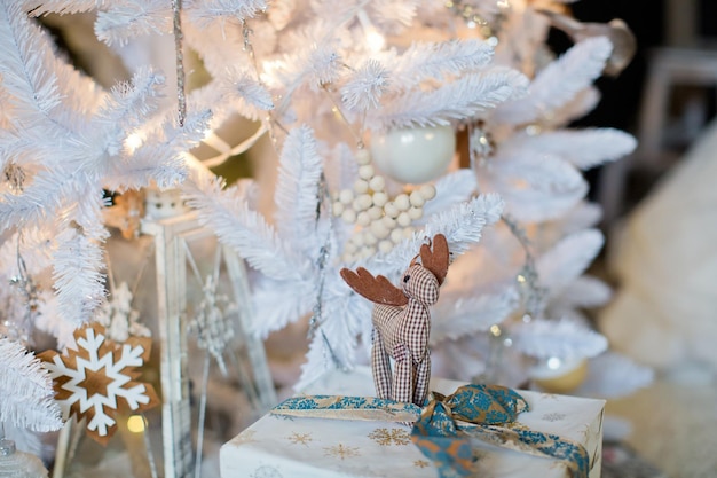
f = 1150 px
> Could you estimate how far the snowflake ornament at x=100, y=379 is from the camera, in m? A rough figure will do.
1.03 m
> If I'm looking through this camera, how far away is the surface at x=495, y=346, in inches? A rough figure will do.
49 in
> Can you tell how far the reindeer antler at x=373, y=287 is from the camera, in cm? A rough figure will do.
96 cm
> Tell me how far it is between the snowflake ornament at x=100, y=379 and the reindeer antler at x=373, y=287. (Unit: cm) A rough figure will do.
27 cm
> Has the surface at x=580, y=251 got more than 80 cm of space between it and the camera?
yes
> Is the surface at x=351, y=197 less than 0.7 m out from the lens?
no
